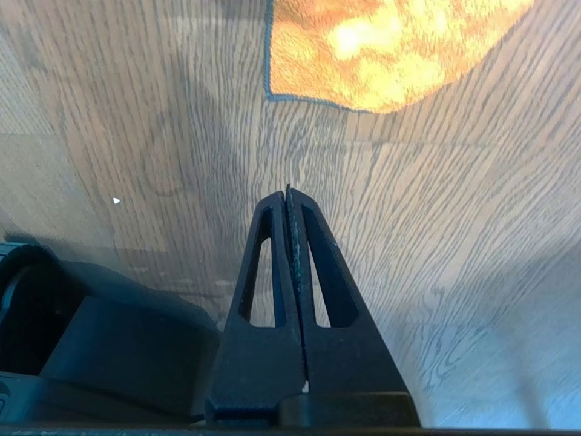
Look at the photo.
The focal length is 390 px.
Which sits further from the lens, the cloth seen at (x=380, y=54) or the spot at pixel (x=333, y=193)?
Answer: the spot at pixel (x=333, y=193)
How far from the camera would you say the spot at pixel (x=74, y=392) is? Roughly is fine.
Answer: 33 cm
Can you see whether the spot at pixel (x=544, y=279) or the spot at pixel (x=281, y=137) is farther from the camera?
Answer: the spot at pixel (x=544, y=279)
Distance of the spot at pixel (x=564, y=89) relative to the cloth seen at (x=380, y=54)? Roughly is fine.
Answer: 14 cm
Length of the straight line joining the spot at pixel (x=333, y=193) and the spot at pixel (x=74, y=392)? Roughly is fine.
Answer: 30 cm
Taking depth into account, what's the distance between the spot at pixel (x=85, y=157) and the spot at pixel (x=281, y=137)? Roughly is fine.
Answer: 19 cm
